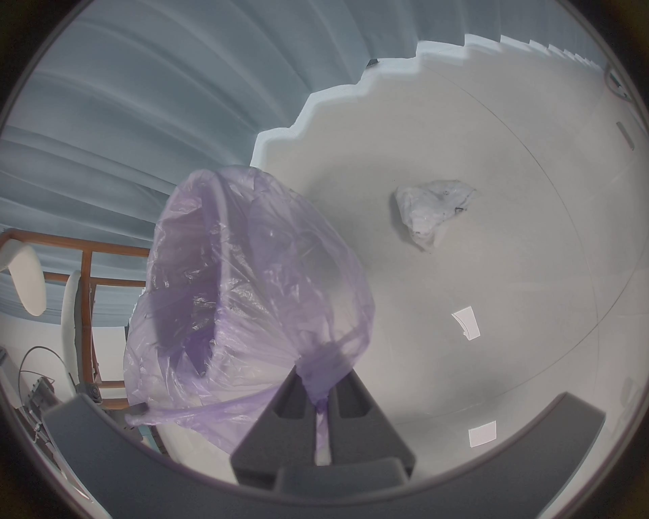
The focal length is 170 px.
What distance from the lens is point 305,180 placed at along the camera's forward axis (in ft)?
1.251

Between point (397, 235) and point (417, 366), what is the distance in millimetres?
221

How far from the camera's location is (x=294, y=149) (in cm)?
41.2

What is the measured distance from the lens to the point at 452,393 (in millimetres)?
198

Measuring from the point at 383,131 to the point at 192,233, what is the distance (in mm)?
399

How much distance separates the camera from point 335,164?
1.154 ft

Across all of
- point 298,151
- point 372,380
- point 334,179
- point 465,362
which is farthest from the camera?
point 298,151

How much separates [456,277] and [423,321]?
8.7cm

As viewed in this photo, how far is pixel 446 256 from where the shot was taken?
0.241m

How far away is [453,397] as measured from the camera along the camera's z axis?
0.642 feet

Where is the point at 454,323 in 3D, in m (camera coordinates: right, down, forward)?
(0.200, 0.094, 0.221)

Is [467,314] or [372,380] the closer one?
[467,314]

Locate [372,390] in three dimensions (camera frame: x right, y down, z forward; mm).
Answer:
(85, 226, 260)

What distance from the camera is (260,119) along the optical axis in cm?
40.3

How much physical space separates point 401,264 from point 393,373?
18.6 centimetres

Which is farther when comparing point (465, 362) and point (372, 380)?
point (372, 380)

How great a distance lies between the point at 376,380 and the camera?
26.0cm

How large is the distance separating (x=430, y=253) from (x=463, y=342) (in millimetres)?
149

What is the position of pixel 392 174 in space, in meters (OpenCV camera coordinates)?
(0.127, -0.163, 0.295)

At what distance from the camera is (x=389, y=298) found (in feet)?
0.905

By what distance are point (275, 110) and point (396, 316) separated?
0.542 meters

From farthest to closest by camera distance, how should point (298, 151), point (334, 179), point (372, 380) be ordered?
point (298, 151) → point (334, 179) → point (372, 380)

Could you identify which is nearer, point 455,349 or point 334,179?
point 455,349
